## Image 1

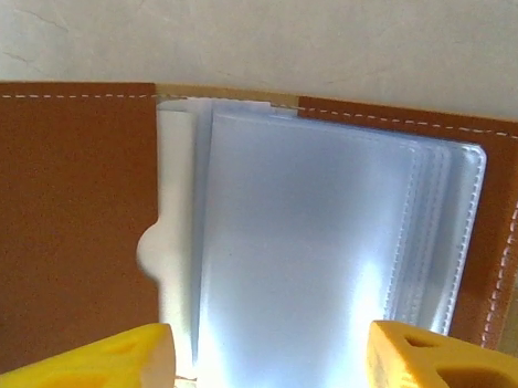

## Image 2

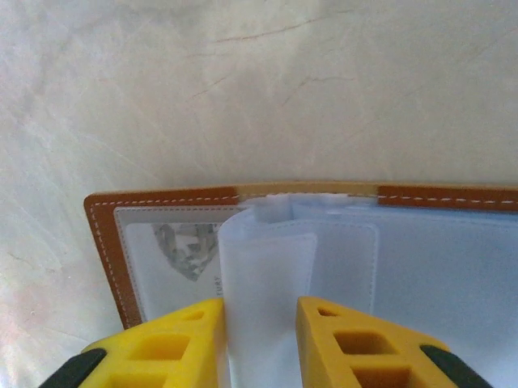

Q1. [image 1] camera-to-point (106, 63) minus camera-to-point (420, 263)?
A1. That's about 0.033 m.

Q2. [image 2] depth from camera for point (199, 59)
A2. 0.101 m, roughly.

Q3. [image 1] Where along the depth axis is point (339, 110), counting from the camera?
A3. Roughly 0.109 m.

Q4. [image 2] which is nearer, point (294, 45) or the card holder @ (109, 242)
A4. Point (294, 45) sits closer.

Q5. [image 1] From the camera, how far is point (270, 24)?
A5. Somewhere near 0.116 m.

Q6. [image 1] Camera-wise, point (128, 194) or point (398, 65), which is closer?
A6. That would be point (398, 65).

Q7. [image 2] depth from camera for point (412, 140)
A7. Roughly 0.082 m.

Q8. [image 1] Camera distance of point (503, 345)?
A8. Approximately 0.111 m.

